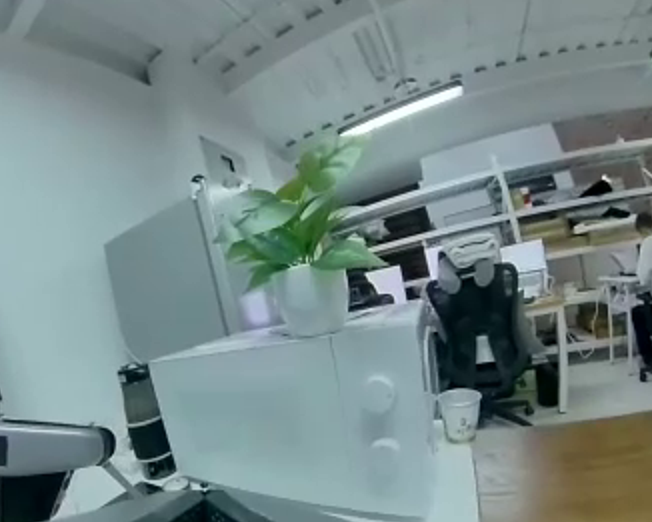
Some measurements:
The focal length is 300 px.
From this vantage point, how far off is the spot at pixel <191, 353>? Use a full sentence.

The range from the camera to the spot at pixel <191, 353> is 0.47 m.

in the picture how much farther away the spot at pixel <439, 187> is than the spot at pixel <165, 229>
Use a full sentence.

The depth gap between the spot at pixel <165, 229> and the farther spot at pixel <439, 187> is 2.49 m.

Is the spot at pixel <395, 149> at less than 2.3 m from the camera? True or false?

False

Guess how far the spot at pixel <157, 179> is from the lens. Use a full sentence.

Seen from the camera, the spot at pixel <157, 179> lies at a depth of 1.50 m.

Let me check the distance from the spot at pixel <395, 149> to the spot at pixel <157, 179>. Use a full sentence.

The Euclidean distance from the spot at pixel <395, 149> to the spot at pixel <157, 179> measures 3.22 m.

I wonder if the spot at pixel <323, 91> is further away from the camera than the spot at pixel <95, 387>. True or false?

True

